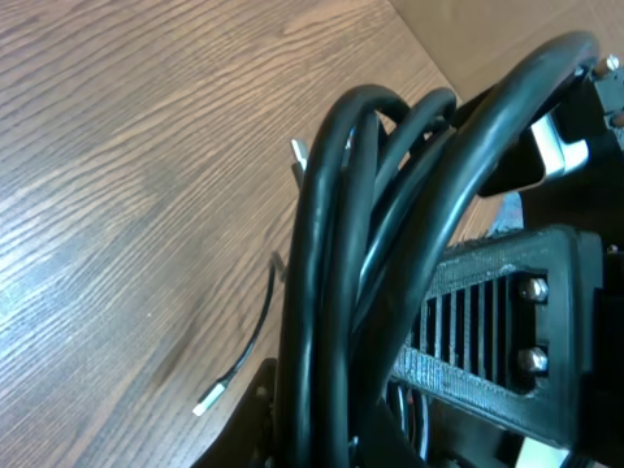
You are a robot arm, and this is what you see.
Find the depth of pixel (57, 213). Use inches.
14 inches
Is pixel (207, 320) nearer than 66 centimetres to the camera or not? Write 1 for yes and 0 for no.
1
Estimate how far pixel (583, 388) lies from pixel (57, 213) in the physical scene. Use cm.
37 centimetres
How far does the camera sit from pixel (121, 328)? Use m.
0.35 metres
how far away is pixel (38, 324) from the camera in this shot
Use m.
0.32 metres
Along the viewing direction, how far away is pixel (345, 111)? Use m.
0.08 metres
